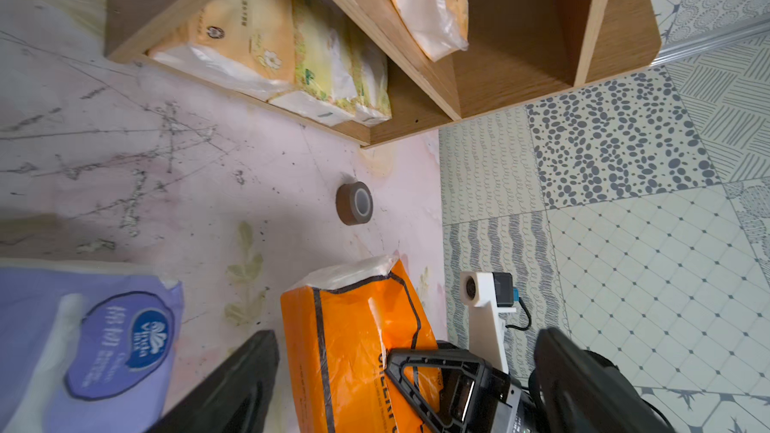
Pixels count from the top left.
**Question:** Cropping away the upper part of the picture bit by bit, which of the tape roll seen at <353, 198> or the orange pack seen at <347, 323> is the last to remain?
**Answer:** the orange pack

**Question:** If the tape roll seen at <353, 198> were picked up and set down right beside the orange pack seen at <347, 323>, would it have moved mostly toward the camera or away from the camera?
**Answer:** toward the camera

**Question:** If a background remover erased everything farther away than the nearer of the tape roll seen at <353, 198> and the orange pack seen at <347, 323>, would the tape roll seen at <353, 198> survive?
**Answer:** no

